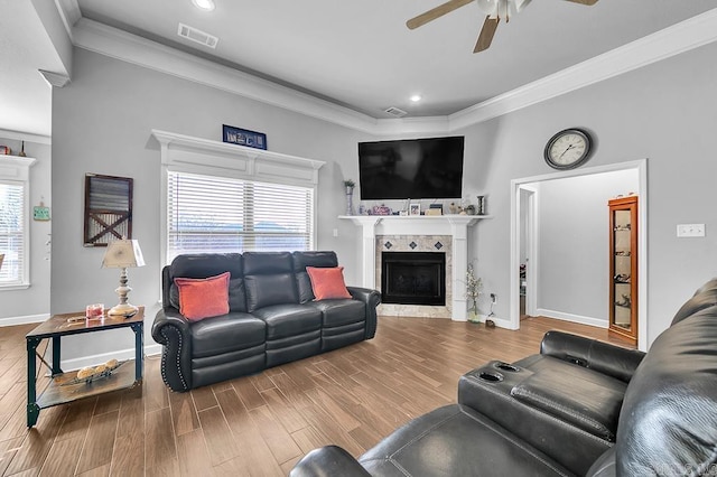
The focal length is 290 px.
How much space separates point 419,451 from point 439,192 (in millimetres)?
4032

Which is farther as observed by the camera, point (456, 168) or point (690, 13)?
point (456, 168)

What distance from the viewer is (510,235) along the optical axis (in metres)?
4.10

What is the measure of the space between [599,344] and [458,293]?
2.86 metres

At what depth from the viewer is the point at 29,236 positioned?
4.24 meters

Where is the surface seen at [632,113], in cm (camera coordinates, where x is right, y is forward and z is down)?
(289, 308, -132)

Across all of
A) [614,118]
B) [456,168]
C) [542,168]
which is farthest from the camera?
[456,168]

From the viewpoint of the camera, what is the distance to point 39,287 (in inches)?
170

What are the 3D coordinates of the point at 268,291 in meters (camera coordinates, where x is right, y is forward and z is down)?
(-1.01, 3.26, 0.59)

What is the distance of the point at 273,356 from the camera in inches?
109

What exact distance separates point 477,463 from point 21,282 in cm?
618

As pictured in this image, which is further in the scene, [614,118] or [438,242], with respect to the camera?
[438,242]

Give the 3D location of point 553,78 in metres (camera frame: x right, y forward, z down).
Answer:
(2.42, 3.60, -1.97)

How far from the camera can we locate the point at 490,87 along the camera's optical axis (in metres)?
3.93

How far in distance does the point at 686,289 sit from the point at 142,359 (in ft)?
16.1

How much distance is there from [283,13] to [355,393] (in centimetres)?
335

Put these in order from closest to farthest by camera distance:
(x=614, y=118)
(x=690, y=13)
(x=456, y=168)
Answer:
(x=690, y=13), (x=614, y=118), (x=456, y=168)

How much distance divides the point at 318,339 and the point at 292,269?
0.98 meters

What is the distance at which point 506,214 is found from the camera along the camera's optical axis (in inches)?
164

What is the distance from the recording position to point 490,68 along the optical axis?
11.4 ft

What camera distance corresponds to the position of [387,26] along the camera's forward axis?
9.13ft

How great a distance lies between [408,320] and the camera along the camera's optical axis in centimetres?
446

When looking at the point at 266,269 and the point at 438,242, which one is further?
the point at 438,242
